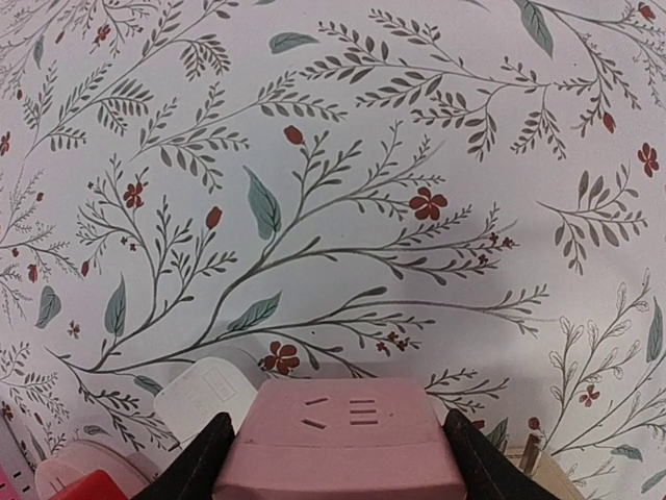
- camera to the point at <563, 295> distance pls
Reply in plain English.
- It's roughly 136 millimeters from the lens.
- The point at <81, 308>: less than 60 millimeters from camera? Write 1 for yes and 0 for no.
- 0
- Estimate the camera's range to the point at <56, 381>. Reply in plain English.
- Its depth is about 163 millimeters.
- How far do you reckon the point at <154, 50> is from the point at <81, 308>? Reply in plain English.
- I get 146 millimeters.
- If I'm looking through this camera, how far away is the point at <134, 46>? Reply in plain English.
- Around 155 millimeters.
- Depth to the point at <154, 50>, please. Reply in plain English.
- 154 millimeters.
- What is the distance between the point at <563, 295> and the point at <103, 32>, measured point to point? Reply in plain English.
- Estimated: 290 millimeters.
